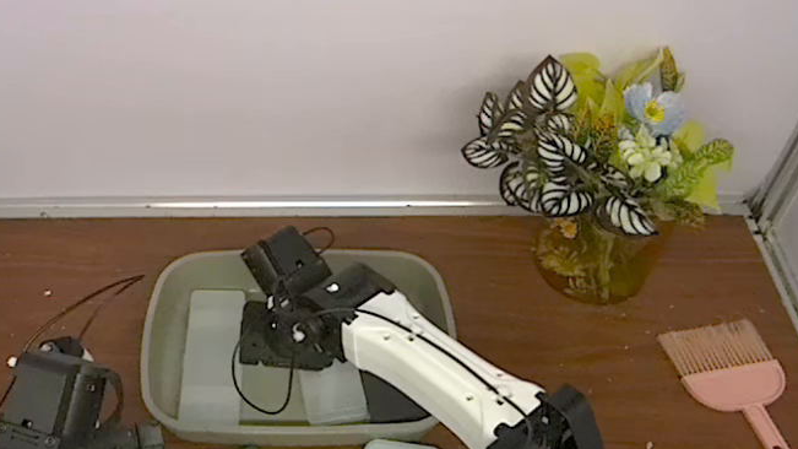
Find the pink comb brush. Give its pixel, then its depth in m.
(727, 367), 1.062 m
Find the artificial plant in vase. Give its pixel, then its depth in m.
(606, 163), 0.931 m
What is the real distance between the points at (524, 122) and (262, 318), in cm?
35.5
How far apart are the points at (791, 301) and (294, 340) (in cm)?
77.9
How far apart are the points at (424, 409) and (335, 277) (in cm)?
14.8
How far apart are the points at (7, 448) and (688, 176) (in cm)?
73.4
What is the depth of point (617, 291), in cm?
112.5
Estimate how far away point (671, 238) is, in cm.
107.4
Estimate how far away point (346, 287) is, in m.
0.800
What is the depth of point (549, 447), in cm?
72.0
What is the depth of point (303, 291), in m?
0.822
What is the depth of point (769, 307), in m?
1.135
